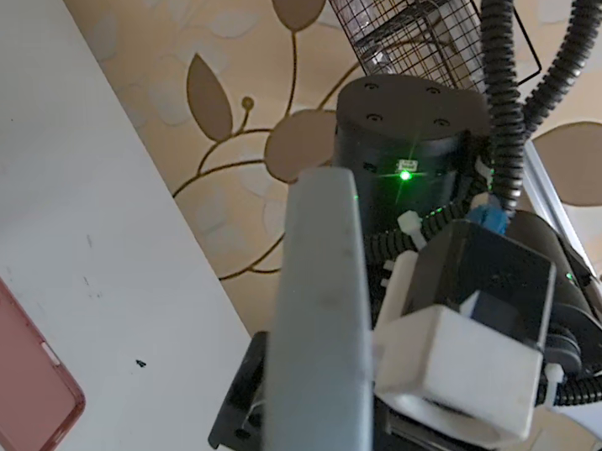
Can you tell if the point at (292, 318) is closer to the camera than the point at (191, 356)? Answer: Yes
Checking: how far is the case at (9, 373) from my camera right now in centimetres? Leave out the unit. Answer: 44.5
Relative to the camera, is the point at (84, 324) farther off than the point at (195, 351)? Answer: No
